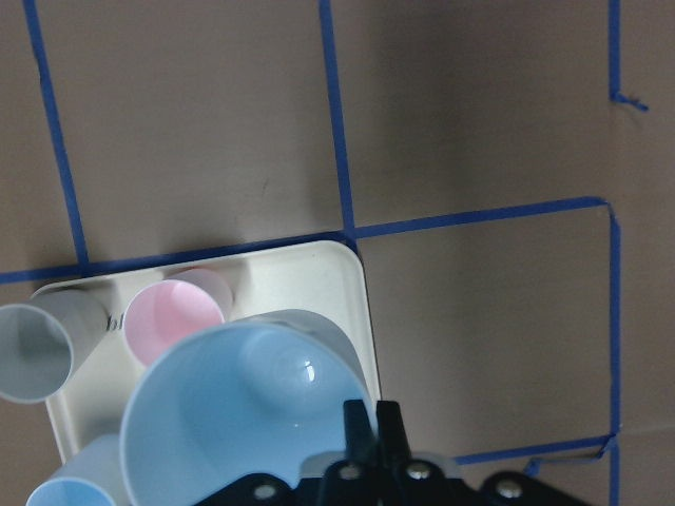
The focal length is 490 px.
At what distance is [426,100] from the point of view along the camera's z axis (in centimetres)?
43.6

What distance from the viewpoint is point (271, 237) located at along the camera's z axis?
1.455 feet

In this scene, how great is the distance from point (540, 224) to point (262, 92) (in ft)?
0.925

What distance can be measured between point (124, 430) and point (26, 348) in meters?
0.326

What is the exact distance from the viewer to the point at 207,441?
0.594 ft

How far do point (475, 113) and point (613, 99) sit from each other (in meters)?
0.129

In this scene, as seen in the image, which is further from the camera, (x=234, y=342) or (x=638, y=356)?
(x=638, y=356)

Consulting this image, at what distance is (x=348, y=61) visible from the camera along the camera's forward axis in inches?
16.77

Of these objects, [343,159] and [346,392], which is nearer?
[346,392]

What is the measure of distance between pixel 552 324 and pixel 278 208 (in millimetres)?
286

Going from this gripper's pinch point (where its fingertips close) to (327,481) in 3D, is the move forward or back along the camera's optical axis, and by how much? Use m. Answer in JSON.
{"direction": "back", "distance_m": 0.050}

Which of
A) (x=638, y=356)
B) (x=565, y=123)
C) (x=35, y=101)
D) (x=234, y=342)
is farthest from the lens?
(x=638, y=356)

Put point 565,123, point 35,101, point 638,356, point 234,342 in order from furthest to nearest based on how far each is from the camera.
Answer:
point 638,356 > point 565,123 > point 35,101 > point 234,342

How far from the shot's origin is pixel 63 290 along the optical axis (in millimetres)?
433

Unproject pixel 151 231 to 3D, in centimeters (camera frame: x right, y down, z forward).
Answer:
(-16.8, -2.1, 43.4)

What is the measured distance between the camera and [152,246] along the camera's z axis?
43.6 cm

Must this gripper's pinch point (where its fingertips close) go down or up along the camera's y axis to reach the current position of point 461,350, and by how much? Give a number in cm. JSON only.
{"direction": "down", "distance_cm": 3.5}

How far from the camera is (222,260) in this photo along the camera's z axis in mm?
442

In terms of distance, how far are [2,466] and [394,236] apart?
1.383 ft

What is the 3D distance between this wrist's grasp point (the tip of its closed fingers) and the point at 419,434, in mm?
349

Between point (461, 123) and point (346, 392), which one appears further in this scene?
point (461, 123)

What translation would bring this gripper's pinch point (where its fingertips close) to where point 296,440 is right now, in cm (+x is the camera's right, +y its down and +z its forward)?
(-3.0, 1.8, 4.0)

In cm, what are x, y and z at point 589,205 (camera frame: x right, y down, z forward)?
(23.3, -4.7, 45.8)

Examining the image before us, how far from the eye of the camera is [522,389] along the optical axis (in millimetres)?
484

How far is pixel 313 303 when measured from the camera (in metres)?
0.450

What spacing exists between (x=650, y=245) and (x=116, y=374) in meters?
0.517

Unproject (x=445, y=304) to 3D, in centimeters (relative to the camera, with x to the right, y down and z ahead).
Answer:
(10.0, 4.7, 46.5)
